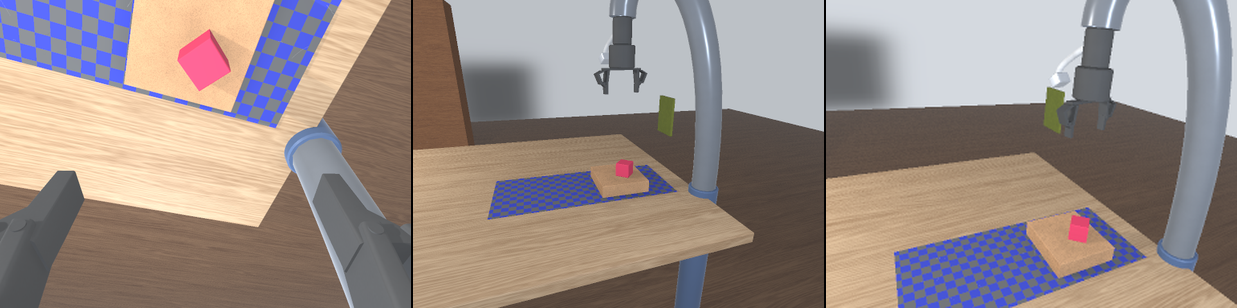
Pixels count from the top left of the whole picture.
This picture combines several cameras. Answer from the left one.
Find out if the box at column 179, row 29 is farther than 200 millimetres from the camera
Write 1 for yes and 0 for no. 1
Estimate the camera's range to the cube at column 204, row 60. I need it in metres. about 0.296 metres
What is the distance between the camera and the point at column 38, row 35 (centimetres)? about 35.3 centimetres
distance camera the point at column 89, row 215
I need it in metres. about 1.604 metres
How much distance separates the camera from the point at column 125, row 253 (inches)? about 72.0 inches
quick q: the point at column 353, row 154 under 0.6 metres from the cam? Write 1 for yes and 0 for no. 0
